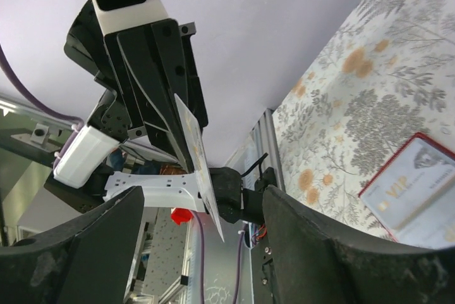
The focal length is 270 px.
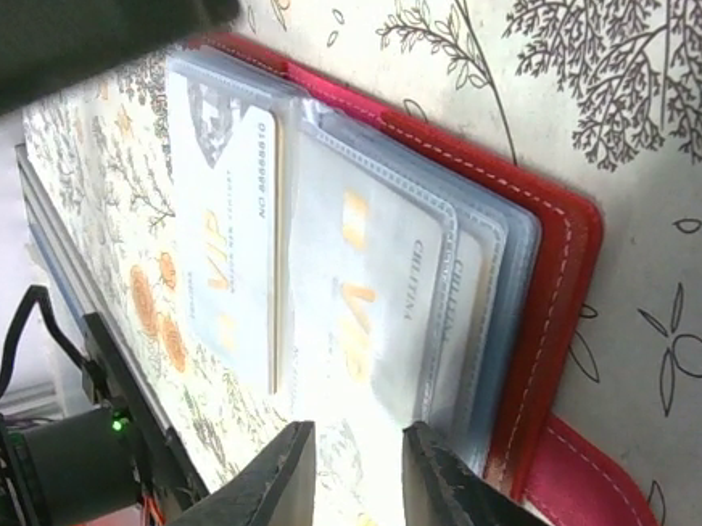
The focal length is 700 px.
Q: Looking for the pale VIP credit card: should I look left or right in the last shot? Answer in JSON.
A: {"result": "left"}
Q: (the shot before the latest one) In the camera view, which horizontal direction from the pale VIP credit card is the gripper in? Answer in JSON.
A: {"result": "left"}
